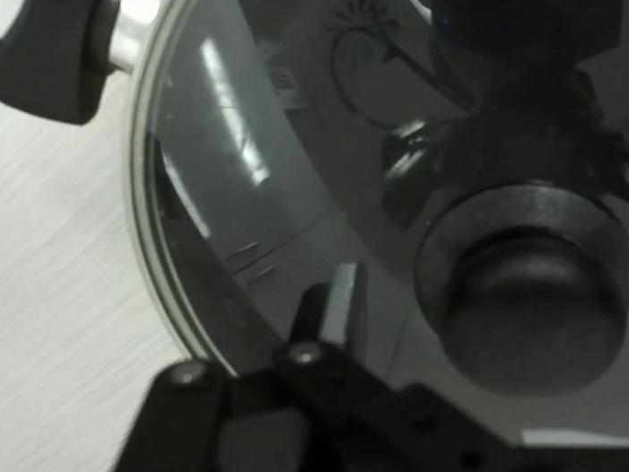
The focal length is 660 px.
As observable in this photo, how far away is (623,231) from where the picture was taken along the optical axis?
6.45 inches

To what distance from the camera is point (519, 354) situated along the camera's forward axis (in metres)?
0.161

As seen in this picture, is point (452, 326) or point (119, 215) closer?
point (452, 326)

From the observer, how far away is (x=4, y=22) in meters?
0.339

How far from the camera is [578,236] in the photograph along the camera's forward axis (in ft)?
0.522

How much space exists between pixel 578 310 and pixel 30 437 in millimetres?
434

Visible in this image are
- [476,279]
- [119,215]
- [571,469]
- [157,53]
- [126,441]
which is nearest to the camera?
[571,469]

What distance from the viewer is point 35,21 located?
0.209 m

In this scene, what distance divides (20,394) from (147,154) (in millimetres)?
304

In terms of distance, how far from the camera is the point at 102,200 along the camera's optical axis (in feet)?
1.235

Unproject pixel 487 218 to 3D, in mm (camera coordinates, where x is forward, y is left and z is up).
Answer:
(168, -45, 5)

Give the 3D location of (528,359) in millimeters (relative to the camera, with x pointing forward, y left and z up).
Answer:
(161, -54, -31)

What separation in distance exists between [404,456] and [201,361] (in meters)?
0.043

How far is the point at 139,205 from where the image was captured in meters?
0.231

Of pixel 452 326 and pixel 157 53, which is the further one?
pixel 157 53

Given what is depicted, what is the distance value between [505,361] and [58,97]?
0.161 m

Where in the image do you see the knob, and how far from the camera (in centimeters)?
(533, 321), 15.6 centimeters

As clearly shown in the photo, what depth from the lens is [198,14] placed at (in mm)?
203
